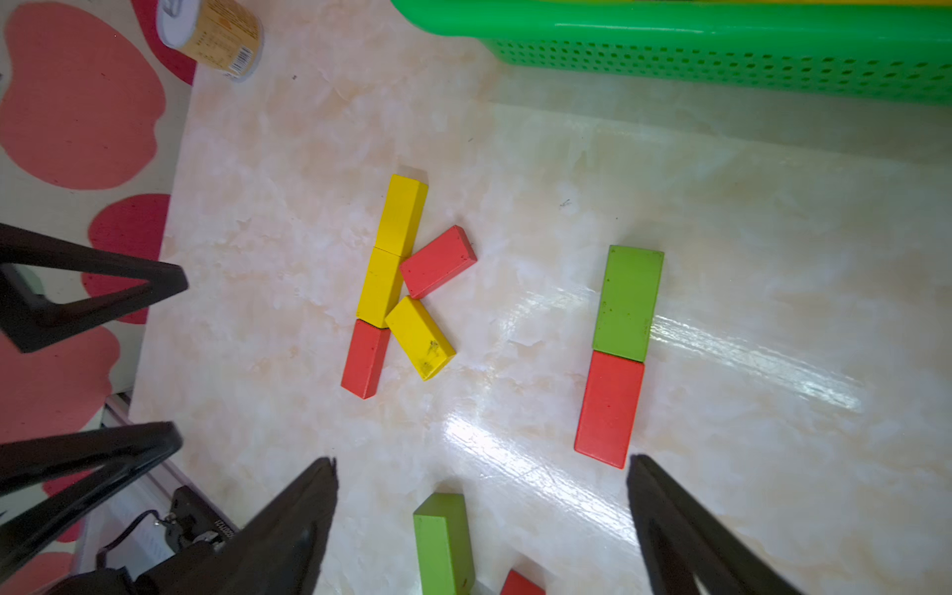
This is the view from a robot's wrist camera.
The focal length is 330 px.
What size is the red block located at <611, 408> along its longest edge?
Roughly 60 millimeters.
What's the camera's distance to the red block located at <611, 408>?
Close to 199 millimeters.
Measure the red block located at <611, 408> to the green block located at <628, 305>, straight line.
It comes to 58 millimeters.
